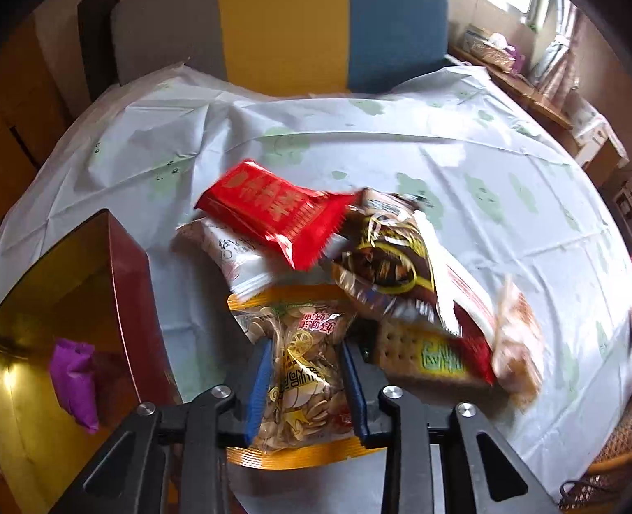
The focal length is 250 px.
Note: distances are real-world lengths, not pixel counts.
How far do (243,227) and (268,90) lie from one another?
0.743 m

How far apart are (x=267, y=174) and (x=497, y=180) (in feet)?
0.897

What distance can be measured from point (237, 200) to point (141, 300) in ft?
0.289

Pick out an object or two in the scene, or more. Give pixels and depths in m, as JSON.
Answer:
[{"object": "seed packet", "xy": [302, 380], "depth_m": 0.097}]

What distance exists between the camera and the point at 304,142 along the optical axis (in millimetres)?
232

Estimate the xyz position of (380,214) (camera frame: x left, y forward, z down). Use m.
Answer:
(-0.036, 0.135, -0.024)

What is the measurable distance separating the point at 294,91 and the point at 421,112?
1.813 ft

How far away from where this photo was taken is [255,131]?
0.233 metres

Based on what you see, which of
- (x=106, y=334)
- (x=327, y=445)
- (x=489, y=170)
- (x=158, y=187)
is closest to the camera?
(x=327, y=445)

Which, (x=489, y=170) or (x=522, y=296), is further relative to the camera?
(x=489, y=170)

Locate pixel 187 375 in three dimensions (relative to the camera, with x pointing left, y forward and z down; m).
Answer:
(0.079, 0.128, 0.071)

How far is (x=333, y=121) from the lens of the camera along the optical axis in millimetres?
258

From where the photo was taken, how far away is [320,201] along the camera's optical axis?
0.502ft

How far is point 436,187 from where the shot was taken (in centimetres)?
22.1

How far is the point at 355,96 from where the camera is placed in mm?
662

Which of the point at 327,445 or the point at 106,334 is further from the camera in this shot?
the point at 106,334

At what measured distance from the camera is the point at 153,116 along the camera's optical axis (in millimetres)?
273

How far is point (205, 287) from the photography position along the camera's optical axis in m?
0.156
